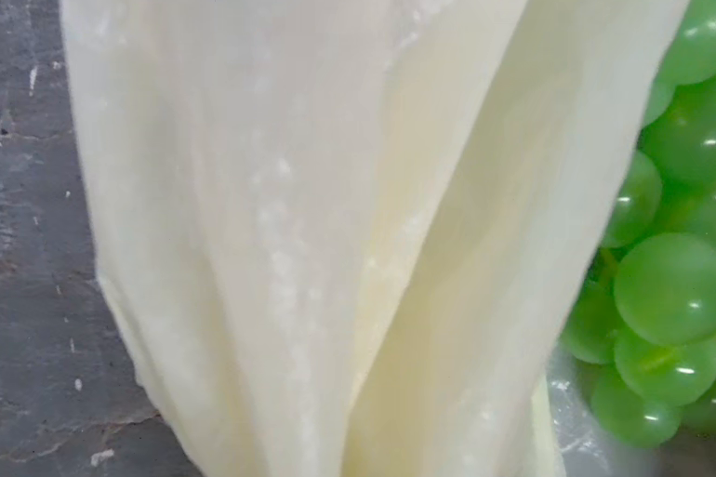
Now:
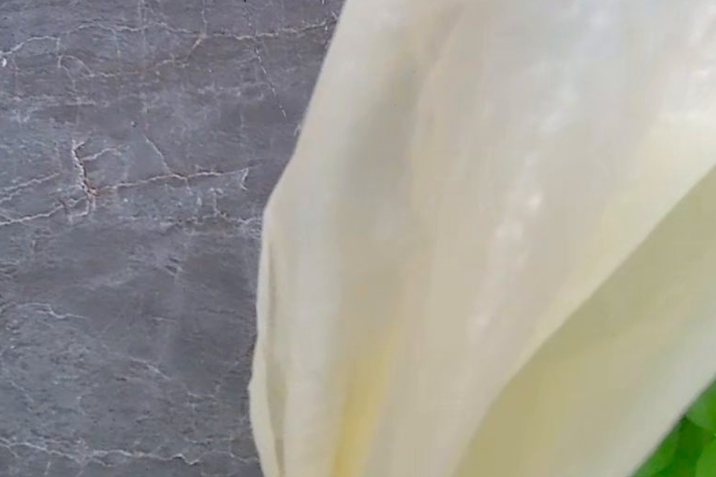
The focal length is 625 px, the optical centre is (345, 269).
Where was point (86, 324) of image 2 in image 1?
out of view
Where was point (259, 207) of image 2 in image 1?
out of view
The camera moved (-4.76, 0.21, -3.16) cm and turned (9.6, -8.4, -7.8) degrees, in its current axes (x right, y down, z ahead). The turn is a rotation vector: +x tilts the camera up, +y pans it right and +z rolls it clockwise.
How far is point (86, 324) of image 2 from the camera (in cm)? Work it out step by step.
In image 1: out of view, so can't triangulate
Depth by eye ≈ 16.5 cm
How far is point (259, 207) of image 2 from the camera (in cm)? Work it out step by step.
In image 1: out of view, so can't triangulate
Depth by eye ≈ 17.6 cm
